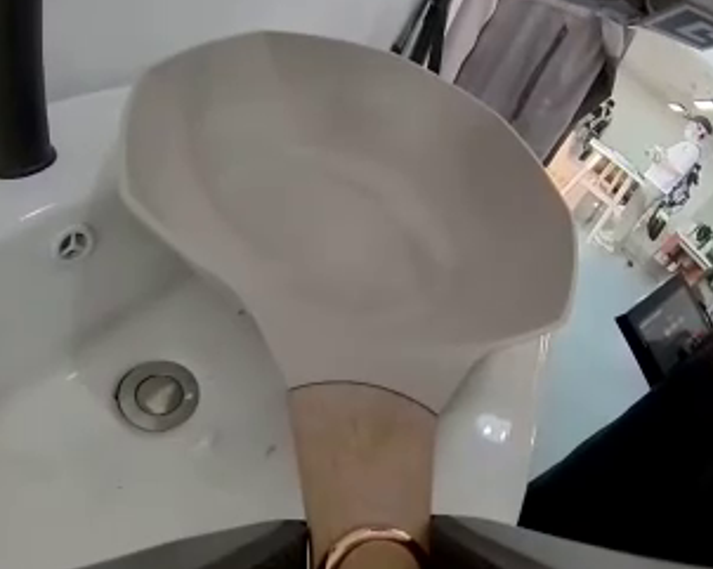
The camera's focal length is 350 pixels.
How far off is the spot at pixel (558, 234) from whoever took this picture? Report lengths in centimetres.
Roughly 24.7 centimetres from the viewpoint.
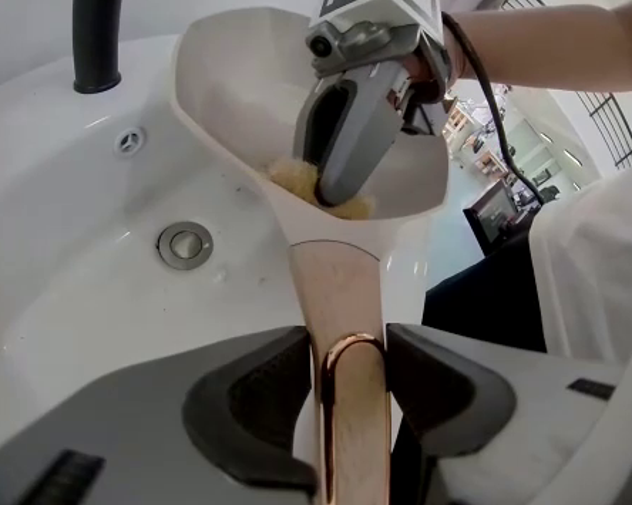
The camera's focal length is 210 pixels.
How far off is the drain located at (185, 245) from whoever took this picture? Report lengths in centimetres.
Roughly 23.5 centimetres from the viewpoint.
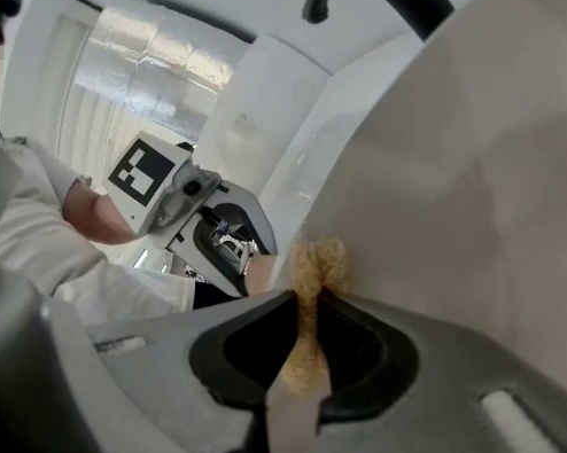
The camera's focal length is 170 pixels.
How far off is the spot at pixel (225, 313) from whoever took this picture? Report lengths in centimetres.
Roughly 7.8 centimetres from the viewpoint.
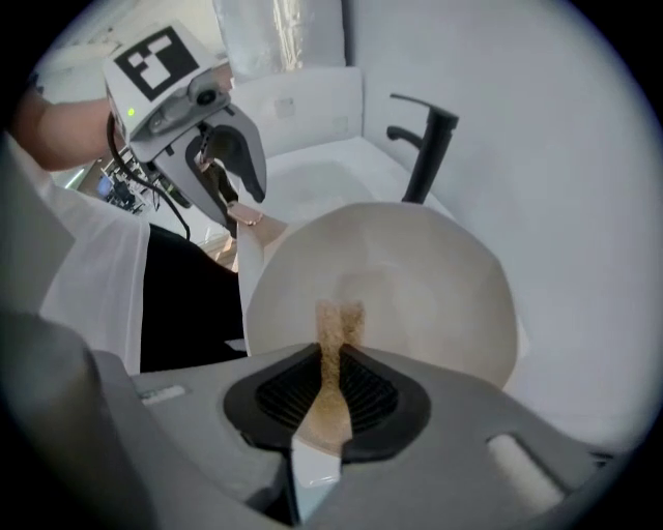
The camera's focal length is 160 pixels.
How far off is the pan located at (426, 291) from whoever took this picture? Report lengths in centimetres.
Roughly 21.6 centimetres from the viewpoint.
